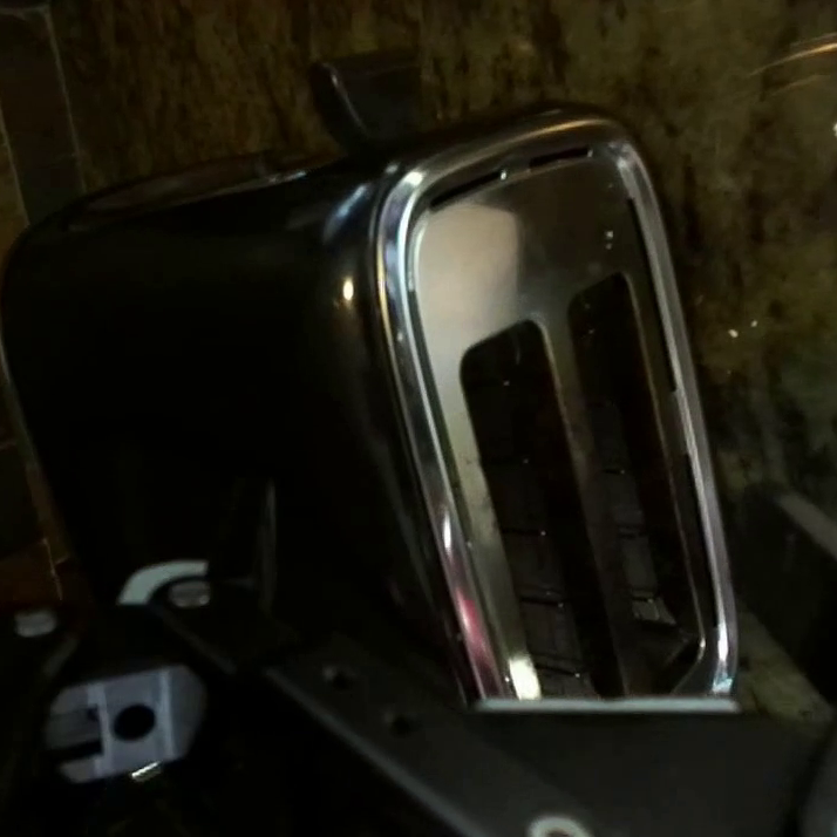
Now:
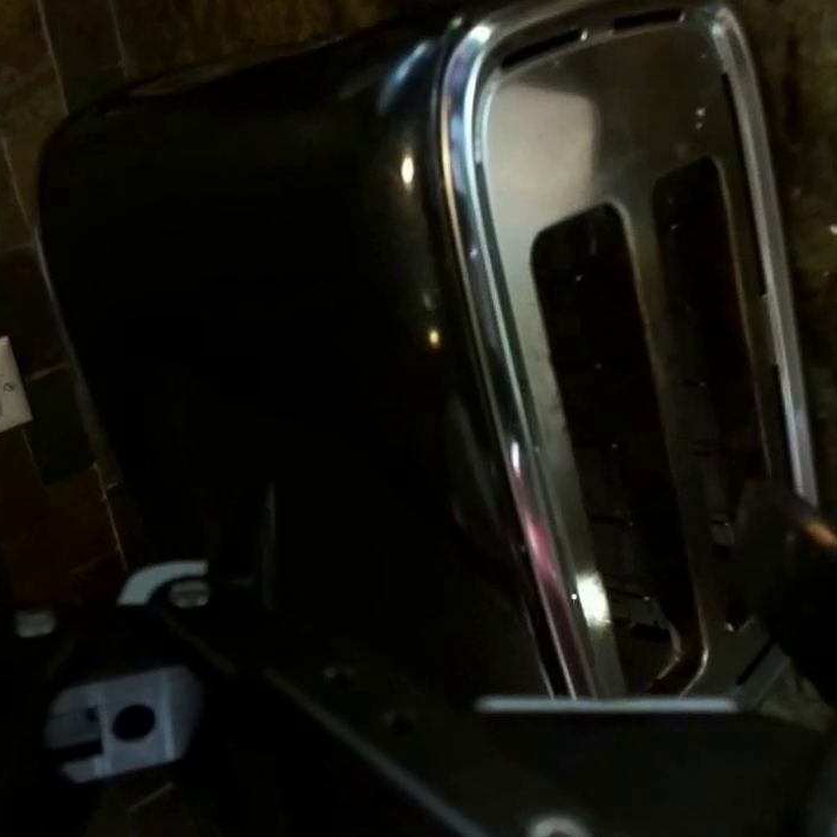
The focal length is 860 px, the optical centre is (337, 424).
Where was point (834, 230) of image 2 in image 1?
[733, 334]
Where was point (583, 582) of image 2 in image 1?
[514, 659]
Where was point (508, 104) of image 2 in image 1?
[437, 237]
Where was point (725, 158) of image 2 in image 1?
[633, 273]
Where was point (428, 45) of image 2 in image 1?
[367, 187]
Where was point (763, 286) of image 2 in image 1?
[673, 384]
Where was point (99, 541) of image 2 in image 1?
hidden
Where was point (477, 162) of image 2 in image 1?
[410, 288]
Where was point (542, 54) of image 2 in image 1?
[467, 193]
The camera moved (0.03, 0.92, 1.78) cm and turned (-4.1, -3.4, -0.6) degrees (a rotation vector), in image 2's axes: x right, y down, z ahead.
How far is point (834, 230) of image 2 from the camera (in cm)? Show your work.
Same point in image 1: (733, 334)
Lens distortion: small
Corrected for the turn = (733, 334) rotated by (4.1, 3.4, 0.6) degrees = (802, 272)
Shift in y = 272 - 230 = 42 px
Pixels from centre = 272 - 424 = -152 px
Depth = (focal length · move down - pixels from centre · move ahead) / shift = (860 · 0.92 - (-152) · 1.78) / 42 = (791.2 - (-270.56)) / 42 = 1061.76 / 42 = 25.3 cm
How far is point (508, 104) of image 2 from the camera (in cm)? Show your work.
Same point in image 1: (437, 237)
Lens distortion: small
Corrected for the turn = (437, 237) rotated by (4.1, 3.4, 0.6) degrees = (494, 171)
Shift in y = 171 - 104 = 67 px
Pixels from centre = 171 - 424 = -253 px
Depth = (focal length · move down - pixels from centre · move ahead) / shift = (860 · 0.92 - (-253) · 1.78) / 67 = (791.2 - (-450.34)) / 67 = 1241.54 / 67 = 18.5 cm
